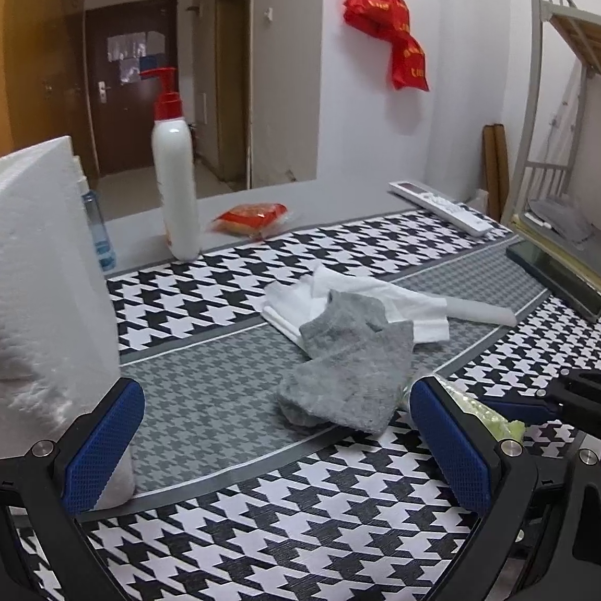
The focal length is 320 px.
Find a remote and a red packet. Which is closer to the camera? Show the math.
Remote: pixel (446, 207), depth ~ 41.9 cm
Red packet: pixel (253, 217), depth ~ 36.4 cm
Depths: 36.4 < 41.9
Closer: red packet
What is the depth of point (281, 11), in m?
1.18
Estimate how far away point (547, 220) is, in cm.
108.5
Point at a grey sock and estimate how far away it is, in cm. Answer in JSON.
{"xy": [347, 372], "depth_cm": 19.3}
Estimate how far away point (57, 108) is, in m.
1.47
